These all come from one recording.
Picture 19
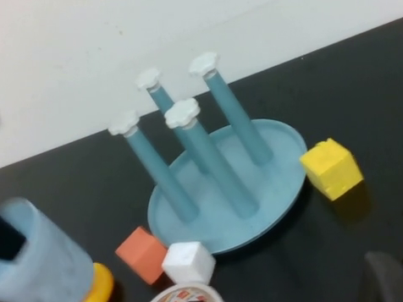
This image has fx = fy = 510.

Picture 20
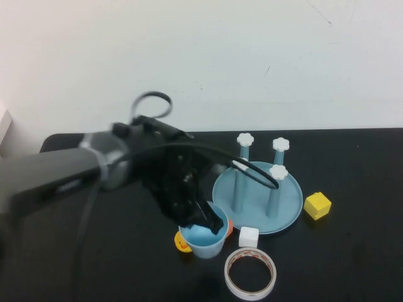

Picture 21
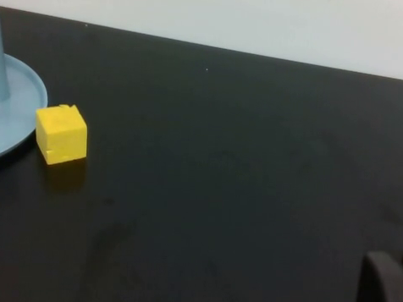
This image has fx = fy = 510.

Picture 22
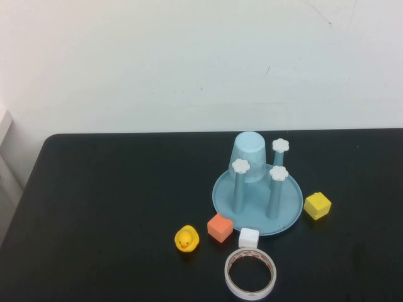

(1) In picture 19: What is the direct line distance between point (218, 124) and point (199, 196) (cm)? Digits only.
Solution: 10.9
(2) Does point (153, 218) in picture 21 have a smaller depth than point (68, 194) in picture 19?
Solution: yep
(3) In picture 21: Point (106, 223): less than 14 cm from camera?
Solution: nope
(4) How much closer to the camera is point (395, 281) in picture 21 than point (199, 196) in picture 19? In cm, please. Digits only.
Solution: 36.2
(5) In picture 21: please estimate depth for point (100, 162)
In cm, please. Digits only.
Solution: 37.2
